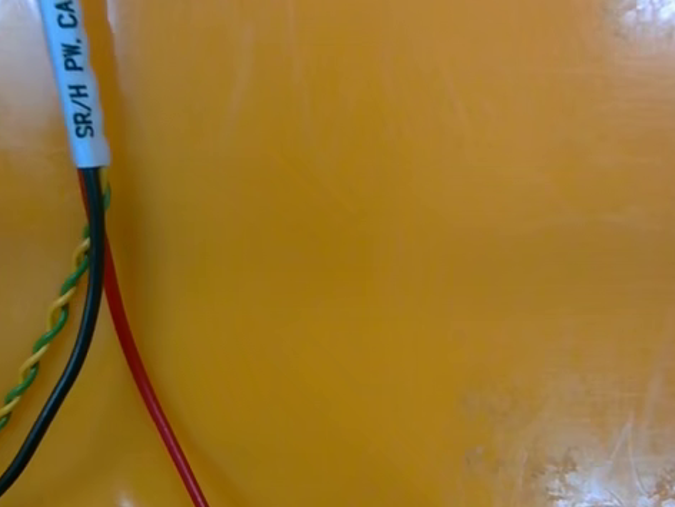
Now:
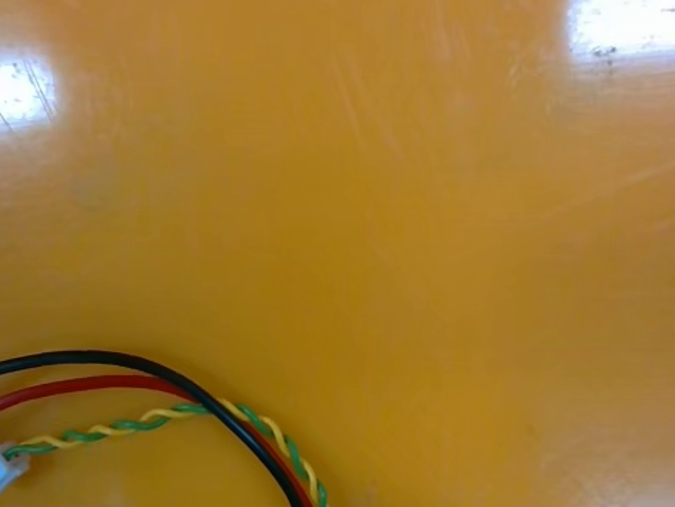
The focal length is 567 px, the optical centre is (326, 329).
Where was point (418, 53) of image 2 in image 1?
out of view
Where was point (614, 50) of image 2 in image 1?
out of view
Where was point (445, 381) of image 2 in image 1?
out of view
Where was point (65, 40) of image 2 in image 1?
out of view
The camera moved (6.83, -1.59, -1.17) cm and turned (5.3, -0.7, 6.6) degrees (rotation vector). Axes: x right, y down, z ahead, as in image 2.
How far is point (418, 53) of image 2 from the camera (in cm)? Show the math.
In image 1: out of view, so can't triangulate
Depth by eye: about 8.1 cm
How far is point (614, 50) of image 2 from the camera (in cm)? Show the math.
In image 1: out of view, so can't triangulate
Depth by eye: about 8.1 cm
